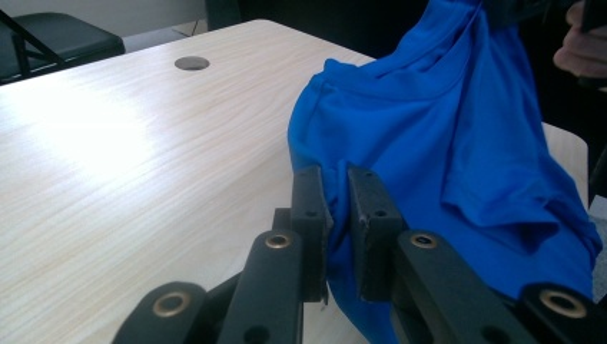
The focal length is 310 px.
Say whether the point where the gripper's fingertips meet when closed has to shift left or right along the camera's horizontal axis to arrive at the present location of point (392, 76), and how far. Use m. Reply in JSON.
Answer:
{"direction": "right", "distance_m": 0.039}

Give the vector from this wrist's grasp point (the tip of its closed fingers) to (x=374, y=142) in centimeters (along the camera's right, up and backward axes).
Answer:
(2.4, 2.1, -3.3)

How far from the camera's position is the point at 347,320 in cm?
21.0

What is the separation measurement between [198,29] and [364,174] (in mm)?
2072

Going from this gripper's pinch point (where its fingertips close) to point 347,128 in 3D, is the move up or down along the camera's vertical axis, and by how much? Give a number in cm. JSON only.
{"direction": "up", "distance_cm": 2.8}

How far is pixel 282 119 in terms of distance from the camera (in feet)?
1.235

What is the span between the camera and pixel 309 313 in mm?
210

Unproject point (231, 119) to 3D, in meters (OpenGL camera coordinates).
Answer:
(-0.085, 0.062, -0.363)

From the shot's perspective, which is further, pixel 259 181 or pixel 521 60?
pixel 259 181

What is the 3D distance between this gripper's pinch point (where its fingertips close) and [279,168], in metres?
0.201

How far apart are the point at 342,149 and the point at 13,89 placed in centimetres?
42.0

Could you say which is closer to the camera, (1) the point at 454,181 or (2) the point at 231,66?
(1) the point at 454,181

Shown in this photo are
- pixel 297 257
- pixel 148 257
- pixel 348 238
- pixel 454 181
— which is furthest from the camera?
pixel 148 257

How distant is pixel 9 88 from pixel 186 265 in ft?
1.079

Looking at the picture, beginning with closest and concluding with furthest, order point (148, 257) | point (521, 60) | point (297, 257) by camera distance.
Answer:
point (297, 257)
point (521, 60)
point (148, 257)

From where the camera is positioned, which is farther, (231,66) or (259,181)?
(231,66)

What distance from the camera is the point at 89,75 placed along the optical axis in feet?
1.302

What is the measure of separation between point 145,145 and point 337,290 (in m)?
0.279

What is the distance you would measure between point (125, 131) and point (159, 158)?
0.203 feet

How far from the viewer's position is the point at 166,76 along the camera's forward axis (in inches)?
16.53

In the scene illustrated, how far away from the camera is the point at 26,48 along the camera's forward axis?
813mm

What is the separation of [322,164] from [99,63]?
1.435 ft

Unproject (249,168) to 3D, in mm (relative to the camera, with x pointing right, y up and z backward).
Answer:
(-53, 4, -306)

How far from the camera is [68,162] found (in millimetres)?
282

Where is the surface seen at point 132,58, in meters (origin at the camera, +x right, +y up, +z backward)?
(-0.249, 0.165, -0.447)

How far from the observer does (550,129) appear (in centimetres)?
43.4

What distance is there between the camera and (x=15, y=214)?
23.7cm
